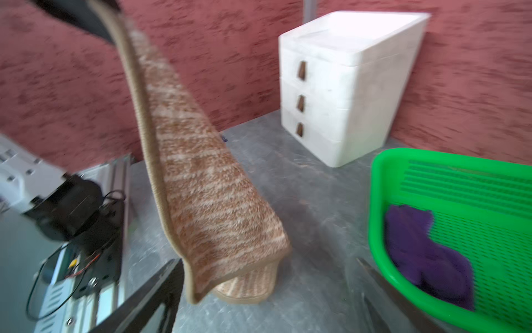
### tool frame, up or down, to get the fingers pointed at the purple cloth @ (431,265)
down

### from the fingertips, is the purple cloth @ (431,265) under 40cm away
yes

